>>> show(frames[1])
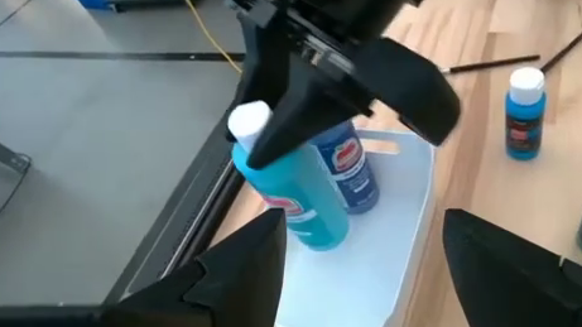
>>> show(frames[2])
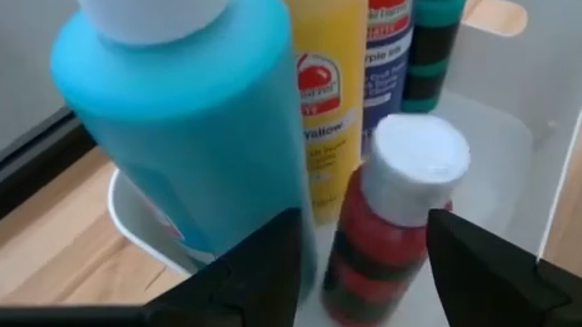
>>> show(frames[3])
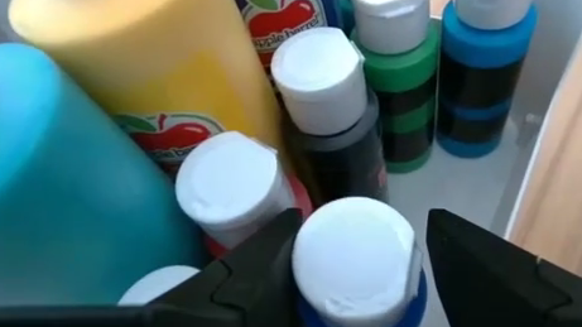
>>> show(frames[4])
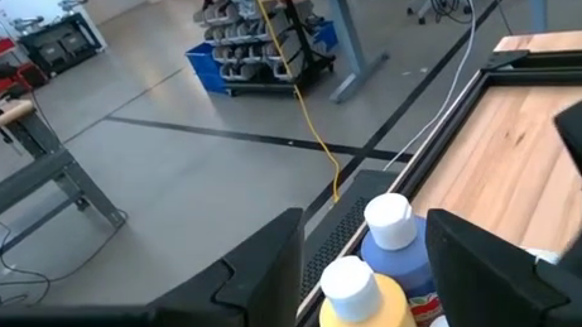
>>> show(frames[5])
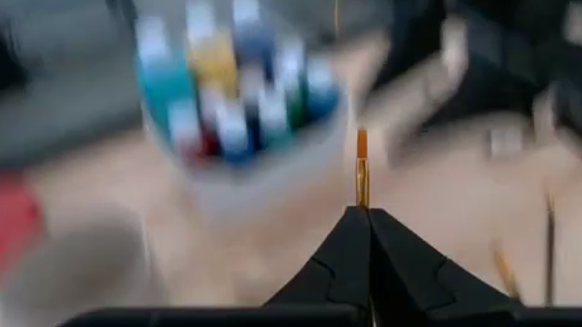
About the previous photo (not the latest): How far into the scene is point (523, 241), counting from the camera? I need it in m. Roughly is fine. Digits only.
0.37
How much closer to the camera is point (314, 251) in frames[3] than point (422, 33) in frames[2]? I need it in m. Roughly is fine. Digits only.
0.11
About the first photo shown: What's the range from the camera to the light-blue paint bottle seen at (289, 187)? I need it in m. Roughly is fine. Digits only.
0.28
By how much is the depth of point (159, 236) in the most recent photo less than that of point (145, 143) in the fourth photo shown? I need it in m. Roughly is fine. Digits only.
3.03
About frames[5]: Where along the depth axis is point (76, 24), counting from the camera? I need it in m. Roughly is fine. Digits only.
2.78
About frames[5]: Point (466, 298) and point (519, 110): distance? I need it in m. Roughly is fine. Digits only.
0.18
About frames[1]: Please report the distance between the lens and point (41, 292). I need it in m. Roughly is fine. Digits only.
1.82
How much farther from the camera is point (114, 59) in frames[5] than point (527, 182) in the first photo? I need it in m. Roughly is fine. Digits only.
2.03
